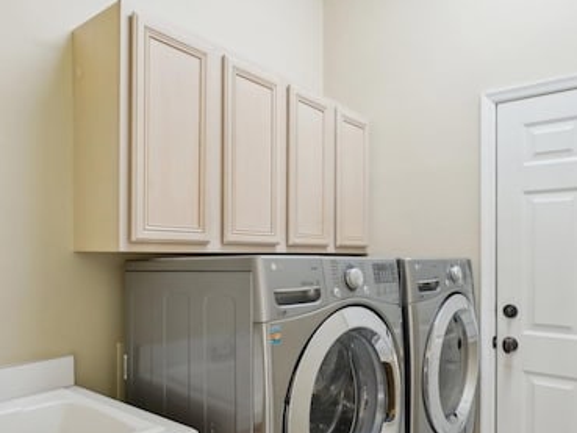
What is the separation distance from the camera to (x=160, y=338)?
1.61m

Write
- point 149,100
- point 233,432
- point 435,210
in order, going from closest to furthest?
point 233,432 < point 149,100 < point 435,210

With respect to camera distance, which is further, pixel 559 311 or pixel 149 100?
pixel 559 311

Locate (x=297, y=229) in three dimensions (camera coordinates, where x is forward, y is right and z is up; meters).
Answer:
(2.13, 0.04, -0.06)

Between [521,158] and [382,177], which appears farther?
[382,177]

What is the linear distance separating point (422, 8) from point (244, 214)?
1581mm

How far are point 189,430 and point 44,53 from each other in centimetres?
133

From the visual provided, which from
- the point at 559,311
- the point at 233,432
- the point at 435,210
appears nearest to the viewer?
the point at 233,432

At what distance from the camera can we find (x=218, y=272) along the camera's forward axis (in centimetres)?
140

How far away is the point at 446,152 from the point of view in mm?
2507

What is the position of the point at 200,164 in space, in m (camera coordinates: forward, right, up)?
(1.72, -0.30, 0.17)

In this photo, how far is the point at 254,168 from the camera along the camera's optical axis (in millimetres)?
1930

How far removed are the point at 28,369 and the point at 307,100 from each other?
153 cm

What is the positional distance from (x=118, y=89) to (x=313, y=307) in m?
0.89

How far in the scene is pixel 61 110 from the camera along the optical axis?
5.71 feet

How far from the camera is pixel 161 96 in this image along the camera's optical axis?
63.9 inches

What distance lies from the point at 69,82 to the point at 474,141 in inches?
70.6

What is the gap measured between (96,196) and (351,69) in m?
1.80

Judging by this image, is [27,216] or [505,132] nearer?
[27,216]

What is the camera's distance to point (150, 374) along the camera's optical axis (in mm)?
1628

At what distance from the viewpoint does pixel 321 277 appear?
146 cm

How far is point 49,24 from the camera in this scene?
1.73 metres

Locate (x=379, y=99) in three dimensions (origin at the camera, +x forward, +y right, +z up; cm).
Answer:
(276, 50, 64)
